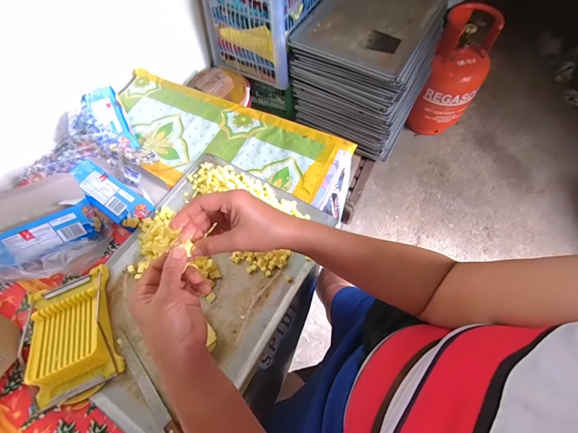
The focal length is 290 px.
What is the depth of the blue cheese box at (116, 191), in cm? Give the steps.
Edge pixels: (72, 169), (143, 218)
Real span ≈ 17.0 cm
Span in the image = √((143 - 72)² + (218 - 169)²) = 86 px
Depth = focal length · real span / span in the image = 290 · 17.0 / 86 = 57.3 cm
